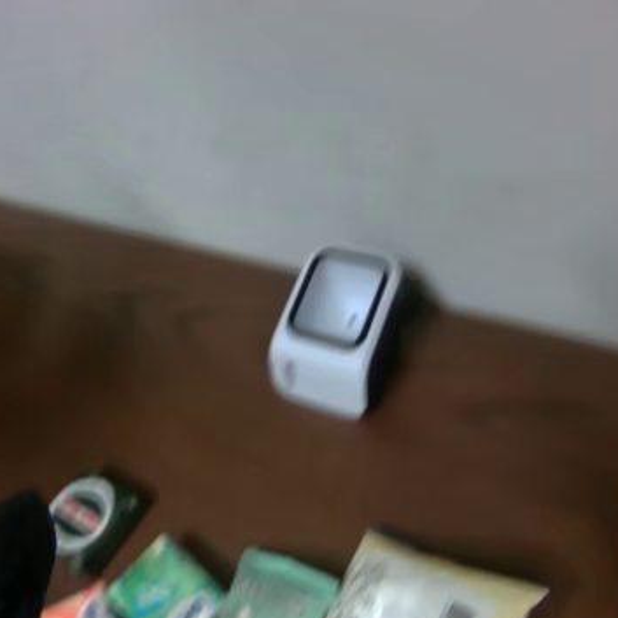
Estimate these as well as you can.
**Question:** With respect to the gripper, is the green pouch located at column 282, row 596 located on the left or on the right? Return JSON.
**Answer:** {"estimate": "left"}

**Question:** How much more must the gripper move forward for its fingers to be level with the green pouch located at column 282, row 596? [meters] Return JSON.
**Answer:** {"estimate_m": 0.179}

